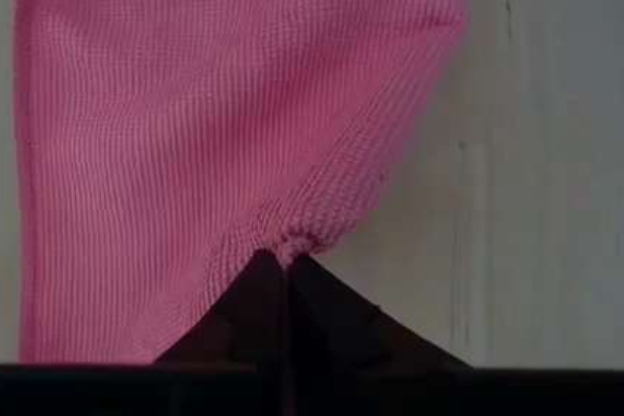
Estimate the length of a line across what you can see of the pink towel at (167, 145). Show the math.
Actual span ≈ 12.5 cm
Opposite edges: (18, 145), (402, 145)
Span in the image = 402 − 18 = 384 px
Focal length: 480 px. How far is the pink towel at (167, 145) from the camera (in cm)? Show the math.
Distance from the camera = focal length × actual span / span in the image = 480 × 12.5 / 384 = 15.6 cm
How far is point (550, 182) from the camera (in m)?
0.15
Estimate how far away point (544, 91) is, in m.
0.15
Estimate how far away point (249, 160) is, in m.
0.15
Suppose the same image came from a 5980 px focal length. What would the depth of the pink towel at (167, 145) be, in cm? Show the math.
Distance from the camera = focal length × actual span / span in the image = 5980 × 12.5 / 384 = 194.7 cm
